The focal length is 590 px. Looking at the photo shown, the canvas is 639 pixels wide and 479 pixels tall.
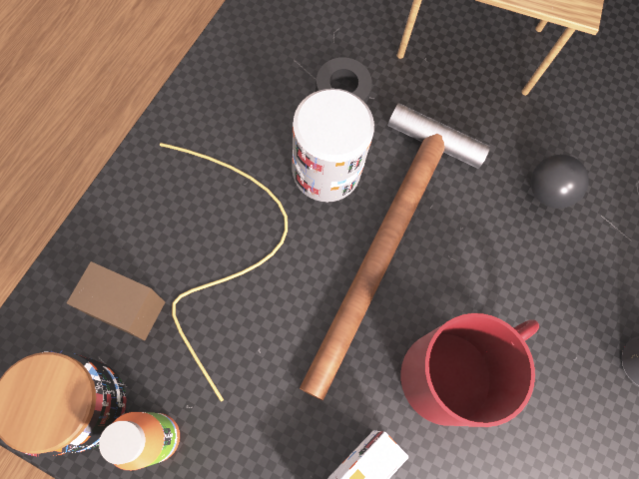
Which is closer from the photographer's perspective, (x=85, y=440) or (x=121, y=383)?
(x=85, y=440)

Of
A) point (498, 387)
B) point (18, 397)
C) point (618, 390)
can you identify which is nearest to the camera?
point (18, 397)

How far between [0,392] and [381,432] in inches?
12.15

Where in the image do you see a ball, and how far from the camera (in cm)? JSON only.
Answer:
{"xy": [559, 181], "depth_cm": 58.9}

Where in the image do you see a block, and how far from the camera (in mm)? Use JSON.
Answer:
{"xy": [117, 300], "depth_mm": 518}

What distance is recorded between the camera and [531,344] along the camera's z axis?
0.591 metres

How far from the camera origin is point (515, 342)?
494 millimetres

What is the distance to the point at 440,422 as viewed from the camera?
0.534m

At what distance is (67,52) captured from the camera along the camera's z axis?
170.9 centimetres

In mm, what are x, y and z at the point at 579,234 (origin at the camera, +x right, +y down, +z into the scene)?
(280, -6, 630)

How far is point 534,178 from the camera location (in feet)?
2.003

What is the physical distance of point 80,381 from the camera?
0.463 meters

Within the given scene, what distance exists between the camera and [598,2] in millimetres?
554

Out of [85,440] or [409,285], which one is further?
[409,285]

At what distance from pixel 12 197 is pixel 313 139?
1.326 meters

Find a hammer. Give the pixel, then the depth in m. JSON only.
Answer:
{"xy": [389, 236], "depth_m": 0.590}

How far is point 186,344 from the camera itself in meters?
0.571

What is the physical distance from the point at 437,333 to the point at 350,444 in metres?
0.152

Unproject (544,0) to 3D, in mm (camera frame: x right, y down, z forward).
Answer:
(212, -226, 551)

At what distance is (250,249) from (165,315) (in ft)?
0.349
